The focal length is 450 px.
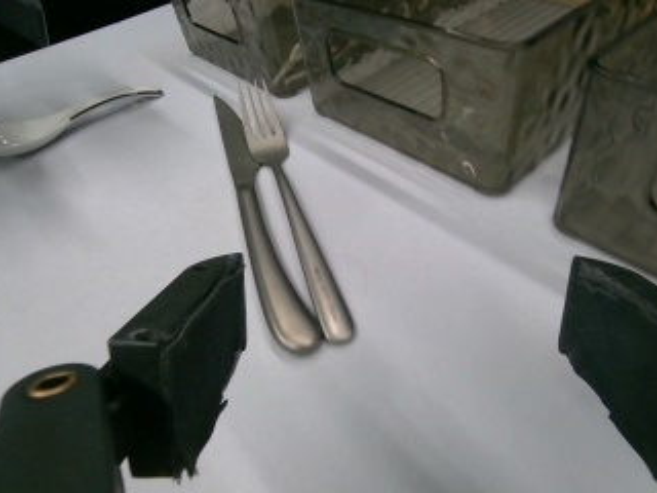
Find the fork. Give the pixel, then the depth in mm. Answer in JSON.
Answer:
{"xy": [298, 233], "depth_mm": 219}

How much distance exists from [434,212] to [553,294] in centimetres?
6.8

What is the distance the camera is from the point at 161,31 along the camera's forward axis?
18.22 inches

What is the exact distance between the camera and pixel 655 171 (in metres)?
0.146

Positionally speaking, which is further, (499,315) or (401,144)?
(401,144)

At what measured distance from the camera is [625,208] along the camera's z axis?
0.535ft

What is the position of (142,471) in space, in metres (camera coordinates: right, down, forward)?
(-0.028, 0.034, 0.069)

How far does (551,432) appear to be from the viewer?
0.447 ft

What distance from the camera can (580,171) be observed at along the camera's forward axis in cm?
16.9

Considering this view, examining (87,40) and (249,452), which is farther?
(87,40)

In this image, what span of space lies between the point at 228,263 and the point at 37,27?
273 millimetres

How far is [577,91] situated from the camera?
0.707 ft

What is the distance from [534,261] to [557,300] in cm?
2.1

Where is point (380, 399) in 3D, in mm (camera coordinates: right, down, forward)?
(19, 54, 155)

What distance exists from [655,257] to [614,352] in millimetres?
116

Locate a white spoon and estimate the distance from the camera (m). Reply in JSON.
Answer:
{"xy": [21, 128], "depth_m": 0.331}

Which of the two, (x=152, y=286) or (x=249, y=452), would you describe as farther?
(x=152, y=286)

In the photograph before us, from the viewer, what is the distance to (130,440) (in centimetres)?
6.8

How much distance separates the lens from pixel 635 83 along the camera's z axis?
0.136 meters
